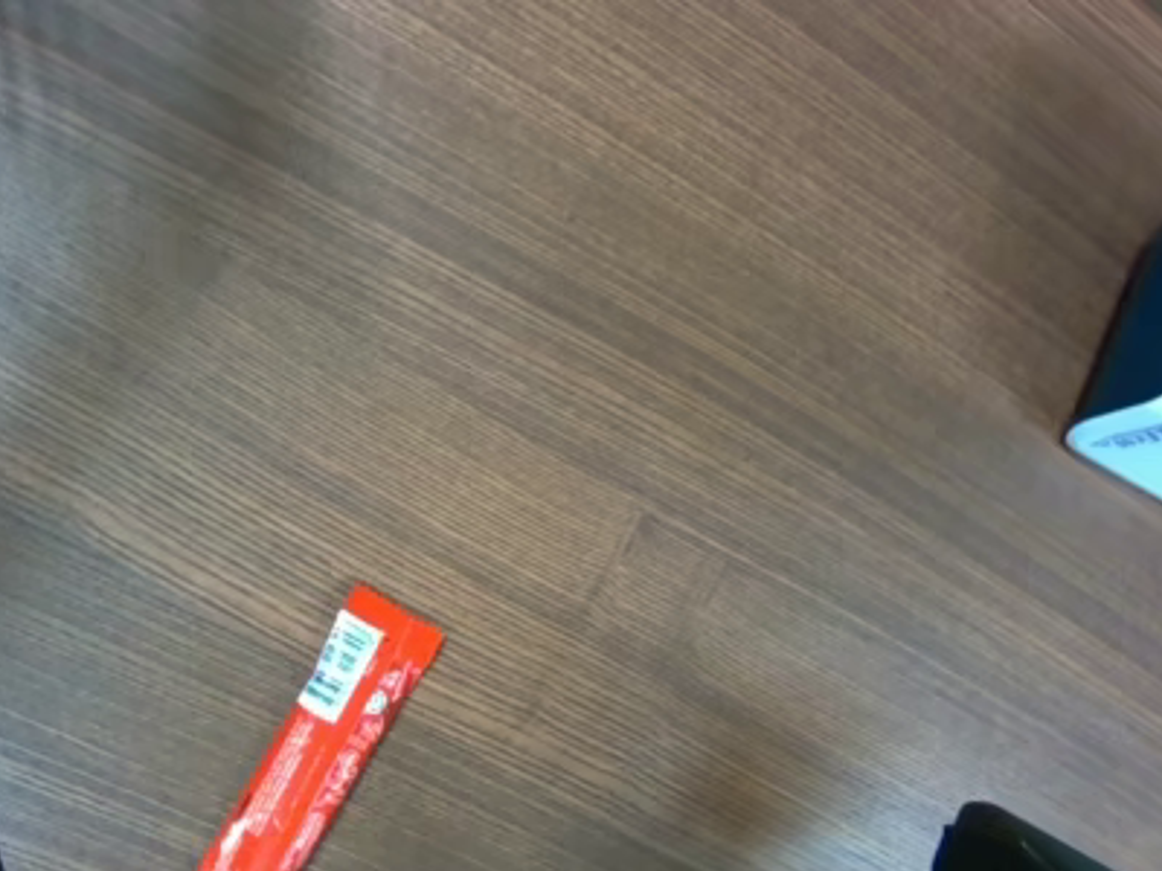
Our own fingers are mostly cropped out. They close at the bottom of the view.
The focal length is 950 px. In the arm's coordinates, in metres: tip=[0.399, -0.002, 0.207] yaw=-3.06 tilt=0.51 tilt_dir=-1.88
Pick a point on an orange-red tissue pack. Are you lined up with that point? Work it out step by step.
Orange-red tissue pack: at (384, 643)
Spot straight below the gripper: (325, 634)
Error right in the picture ≈ 0.019 m
Error up in the picture ≈ -0.003 m
Picture right, in the arm's axes = (cos(yaw), sin(yaw)) = (cos(-3.06), sin(-3.06)) = (-0.997, -0.082)
Picture up, in the arm's axes = (-sin(yaw), cos(yaw)) = (0.082, -0.997)
Move = error right · picture right + error up · picture up = 0.019 · (-0.997, -0.082) + (-0.003) · (0.082, -0.997) = (-0.019, 0.001) m
Goal = tip + move = (0.399, -0.002) + (-0.019, 0.001) = (0.380, -0.001) m
Distance to move = √((-0.019)² + 0.001²) = 0.019 m
Lined up (within 0.02 m)? 0.019 < 0.02, so yes
